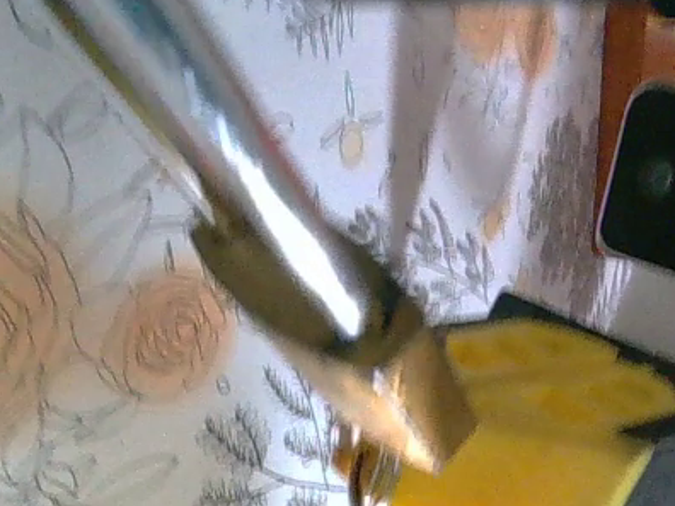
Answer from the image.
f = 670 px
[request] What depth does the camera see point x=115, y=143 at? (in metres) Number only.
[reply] 0.116
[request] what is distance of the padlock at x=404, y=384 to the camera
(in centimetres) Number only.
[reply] 6.5
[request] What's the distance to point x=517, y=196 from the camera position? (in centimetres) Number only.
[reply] 25.2
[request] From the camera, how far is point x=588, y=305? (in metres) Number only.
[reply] 0.358
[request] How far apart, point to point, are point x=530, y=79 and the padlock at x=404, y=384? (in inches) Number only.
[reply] 7.9
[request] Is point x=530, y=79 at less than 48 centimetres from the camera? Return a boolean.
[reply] True
